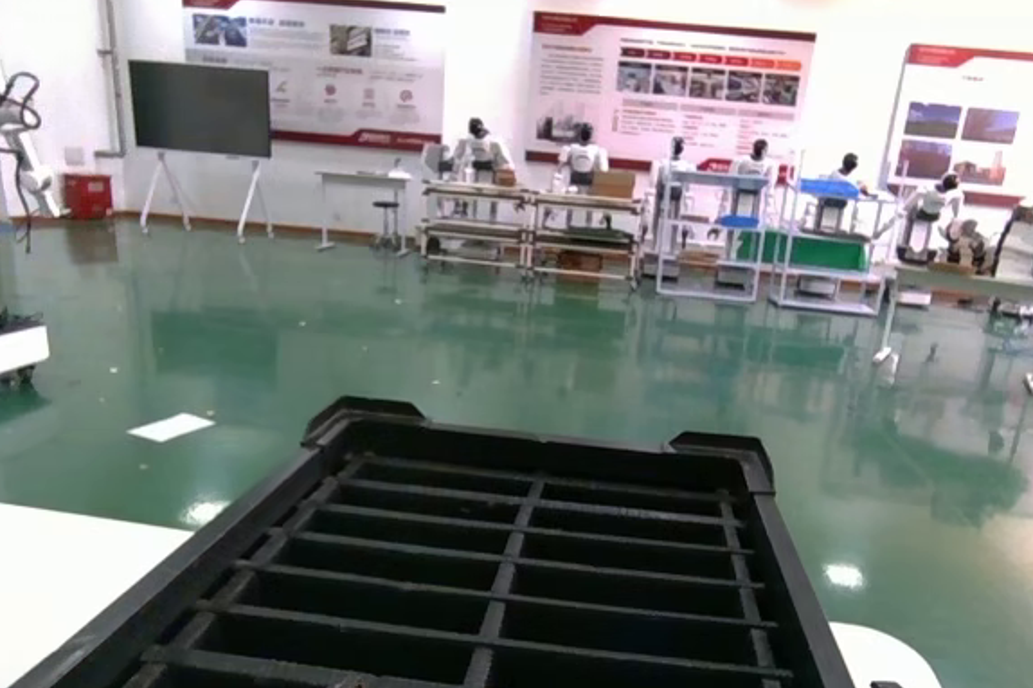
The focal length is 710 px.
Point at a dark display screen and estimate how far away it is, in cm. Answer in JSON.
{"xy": [202, 107], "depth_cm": 699.4}
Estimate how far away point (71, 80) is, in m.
6.94
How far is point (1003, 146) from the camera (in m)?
6.52
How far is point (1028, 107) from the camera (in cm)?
642.7
